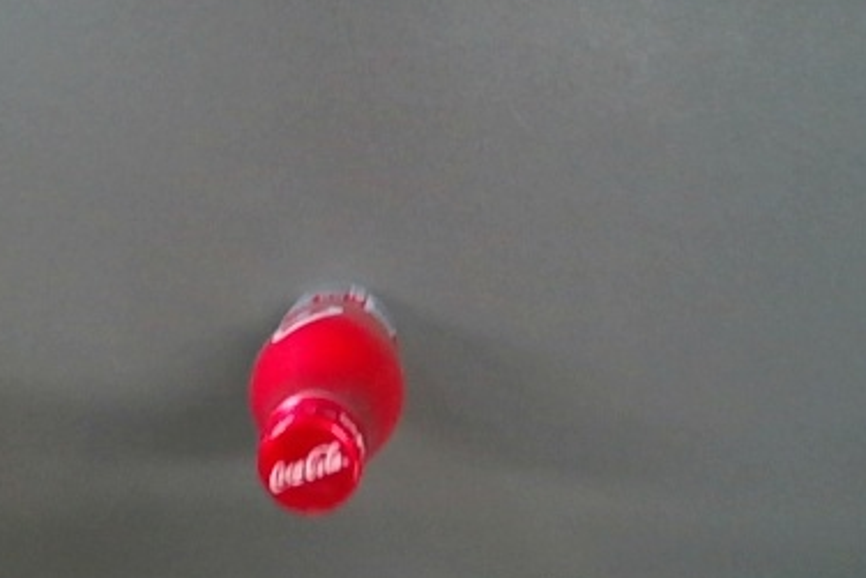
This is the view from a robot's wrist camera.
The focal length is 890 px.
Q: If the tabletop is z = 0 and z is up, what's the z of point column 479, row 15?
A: Its height is 0.0 cm.
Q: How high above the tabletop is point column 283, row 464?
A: It's 18.6 cm up.
